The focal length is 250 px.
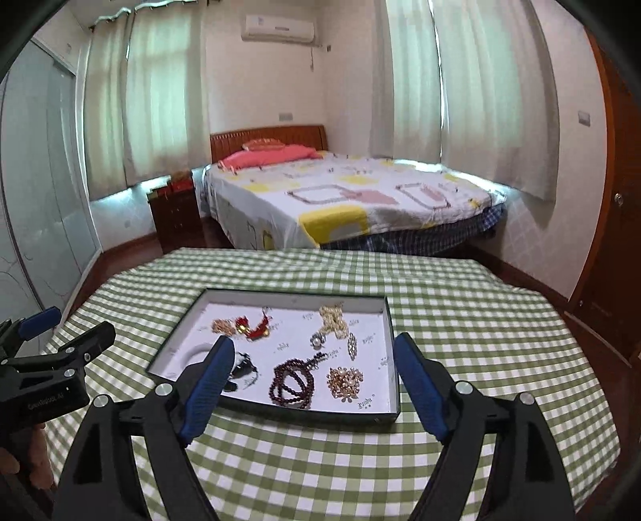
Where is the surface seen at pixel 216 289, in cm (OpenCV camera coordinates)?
(-17.9, 2.5, 43.8)

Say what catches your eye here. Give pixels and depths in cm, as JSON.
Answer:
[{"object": "bed", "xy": [341, 192], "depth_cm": 87.2}, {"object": "shallow dark-rimmed tray", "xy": [378, 360], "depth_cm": 32.0}, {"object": "green-checked desk", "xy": [481, 333], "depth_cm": 34.0}]

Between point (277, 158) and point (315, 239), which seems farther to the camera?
point (277, 158)

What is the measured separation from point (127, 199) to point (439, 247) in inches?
105.37

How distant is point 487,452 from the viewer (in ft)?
0.568

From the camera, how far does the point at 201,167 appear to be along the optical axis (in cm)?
210.2

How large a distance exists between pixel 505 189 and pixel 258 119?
2457 mm

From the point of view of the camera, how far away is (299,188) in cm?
94.1

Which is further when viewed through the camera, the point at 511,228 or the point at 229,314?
the point at 511,228

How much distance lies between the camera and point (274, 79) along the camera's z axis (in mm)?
2104

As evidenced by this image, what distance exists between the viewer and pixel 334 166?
5.300 feet

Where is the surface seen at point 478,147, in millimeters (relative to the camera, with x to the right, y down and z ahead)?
(1074, -833, 1161)

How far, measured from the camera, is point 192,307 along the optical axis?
39.6 cm

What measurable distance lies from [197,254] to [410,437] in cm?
70.7

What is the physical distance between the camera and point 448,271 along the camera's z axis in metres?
0.542

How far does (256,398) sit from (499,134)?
173.8cm

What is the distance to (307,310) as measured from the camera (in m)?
0.420
